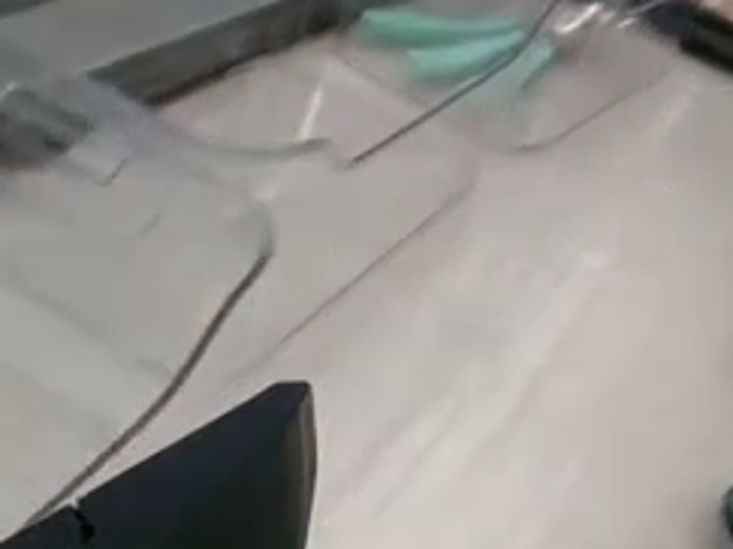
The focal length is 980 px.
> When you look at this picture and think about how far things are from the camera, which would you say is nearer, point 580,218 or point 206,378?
Point 206,378
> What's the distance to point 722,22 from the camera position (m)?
Around 0.732 meters
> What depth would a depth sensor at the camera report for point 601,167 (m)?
Around 0.541 meters
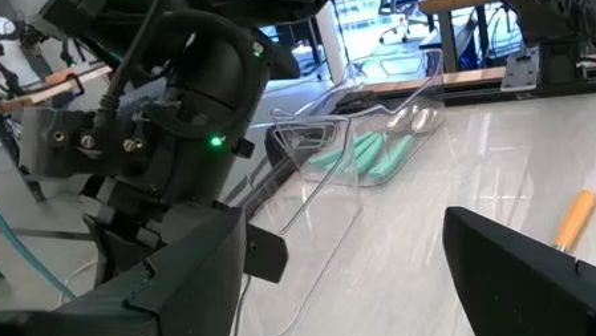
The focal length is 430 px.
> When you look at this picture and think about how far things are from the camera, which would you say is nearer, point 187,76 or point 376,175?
Point 187,76
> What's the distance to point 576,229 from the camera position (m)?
Around 0.367 meters
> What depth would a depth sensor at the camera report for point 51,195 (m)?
Around 3.388 meters
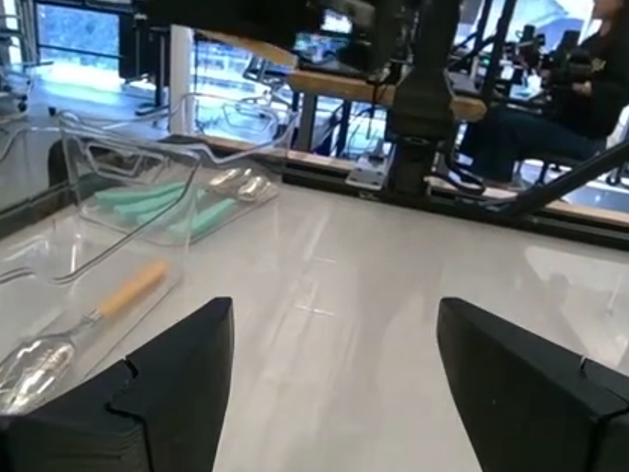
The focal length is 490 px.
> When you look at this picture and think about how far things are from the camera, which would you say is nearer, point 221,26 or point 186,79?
Point 221,26
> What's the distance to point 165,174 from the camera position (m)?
Around 0.474 meters
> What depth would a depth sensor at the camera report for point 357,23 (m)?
Around 0.251 meters
